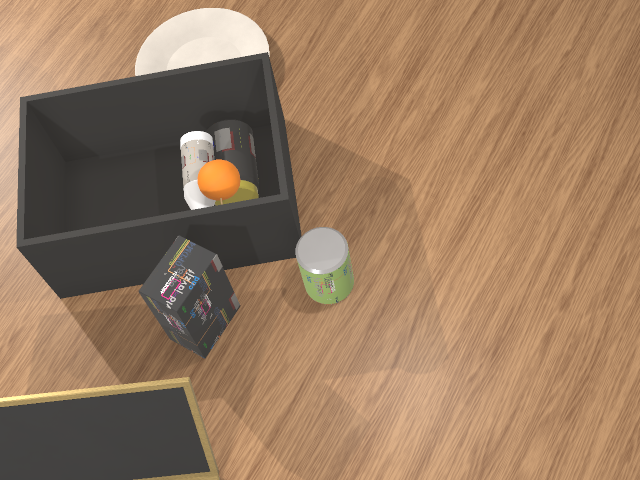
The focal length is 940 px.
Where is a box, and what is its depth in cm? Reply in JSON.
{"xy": [191, 296], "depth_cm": 123.0}
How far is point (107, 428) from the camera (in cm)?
120.1
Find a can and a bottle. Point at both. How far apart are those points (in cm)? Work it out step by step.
Can: pixel (325, 265), depth ~ 128.5 cm
Bottle: pixel (192, 165), depth ~ 139.1 cm
Gap in the image plane ~ 24.5 cm
Depth gap = 139.1 - 128.5 = 10.6 cm
Distance = sqrt(gap in the image plane**2 + depth gap**2) = sqrt(24.5**2 + 10.6**2) = 26.7 cm
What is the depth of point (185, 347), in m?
1.367
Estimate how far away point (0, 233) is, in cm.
150.2
